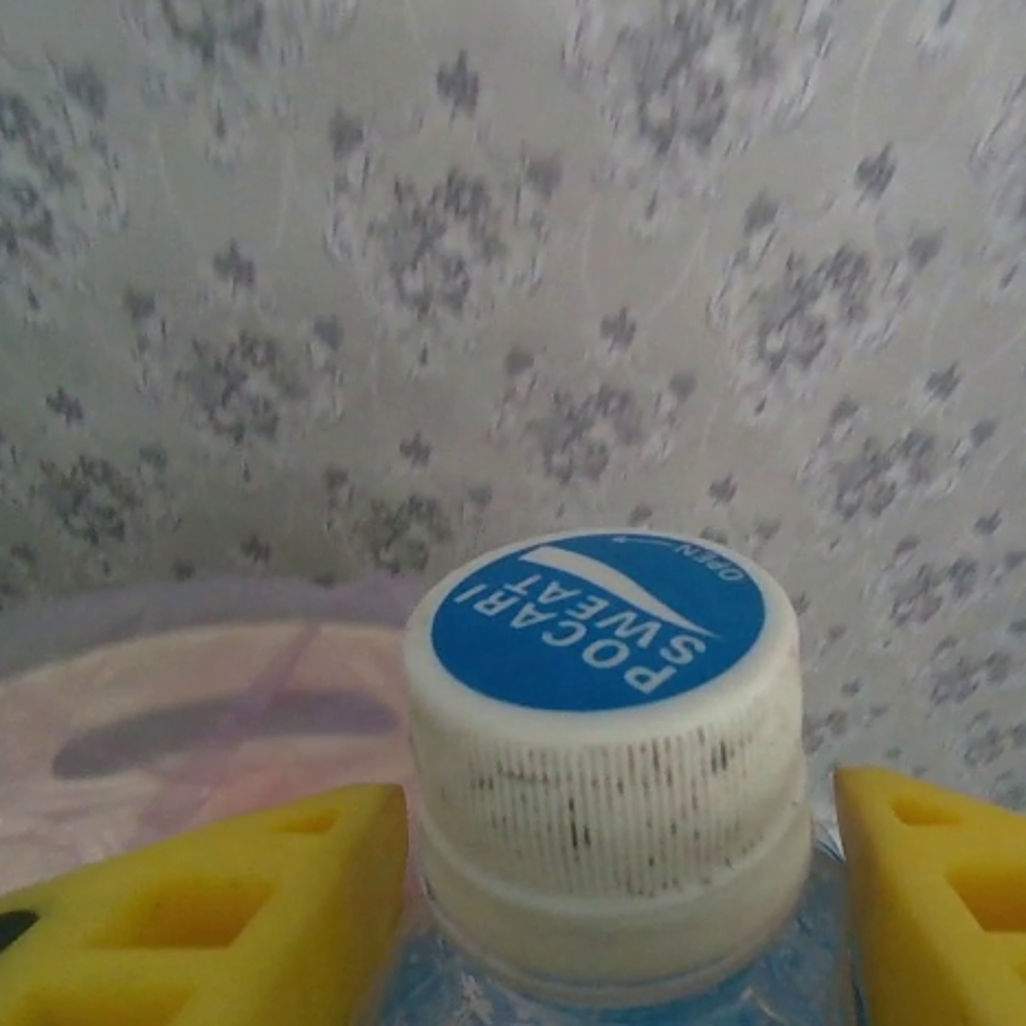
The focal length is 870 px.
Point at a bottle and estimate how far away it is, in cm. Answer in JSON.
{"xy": [622, 862], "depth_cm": 6.7}
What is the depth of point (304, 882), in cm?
6.8
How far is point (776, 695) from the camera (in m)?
0.07
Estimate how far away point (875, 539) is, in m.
0.36
